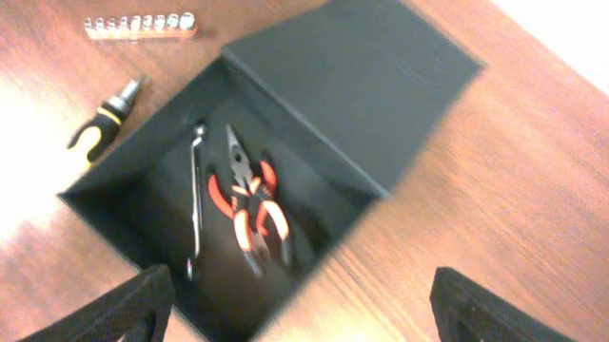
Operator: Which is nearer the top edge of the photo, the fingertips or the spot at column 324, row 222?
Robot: The spot at column 324, row 222 is nearer the top of the photo than the fingertips.
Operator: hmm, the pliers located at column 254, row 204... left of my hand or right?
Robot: Going by the photo, left.
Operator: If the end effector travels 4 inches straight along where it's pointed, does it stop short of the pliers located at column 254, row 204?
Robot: Yes.
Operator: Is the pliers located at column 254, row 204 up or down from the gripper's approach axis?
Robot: The gripper should go down.
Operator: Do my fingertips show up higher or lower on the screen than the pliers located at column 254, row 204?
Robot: The fingertips are lower in the picture.
